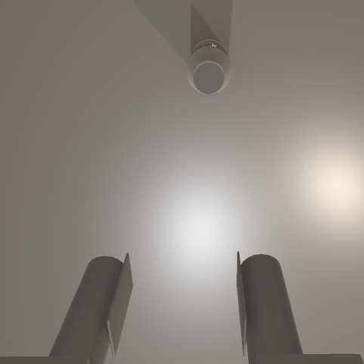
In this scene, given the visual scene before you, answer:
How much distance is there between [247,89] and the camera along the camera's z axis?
50.9 centimetres

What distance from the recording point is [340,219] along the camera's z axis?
581mm

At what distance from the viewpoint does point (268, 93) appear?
51.0cm

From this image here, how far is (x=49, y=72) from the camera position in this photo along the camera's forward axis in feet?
1.703

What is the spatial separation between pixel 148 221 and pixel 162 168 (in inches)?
3.58

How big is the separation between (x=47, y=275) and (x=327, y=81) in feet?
1.722

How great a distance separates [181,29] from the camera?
48.4 cm

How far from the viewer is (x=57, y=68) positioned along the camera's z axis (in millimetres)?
516

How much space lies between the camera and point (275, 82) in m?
0.503

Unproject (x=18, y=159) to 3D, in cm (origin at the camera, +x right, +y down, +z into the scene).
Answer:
(-23.3, -3.2, 57.5)

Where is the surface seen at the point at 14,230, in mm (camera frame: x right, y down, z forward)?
(-259, 75, 627)

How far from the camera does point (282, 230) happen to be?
59.6 centimetres

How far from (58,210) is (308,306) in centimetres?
43.8

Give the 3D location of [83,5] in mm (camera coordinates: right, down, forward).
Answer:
(-119, -214, 481)

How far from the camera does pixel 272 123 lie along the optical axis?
52.6 centimetres

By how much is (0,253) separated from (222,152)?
39.4 cm
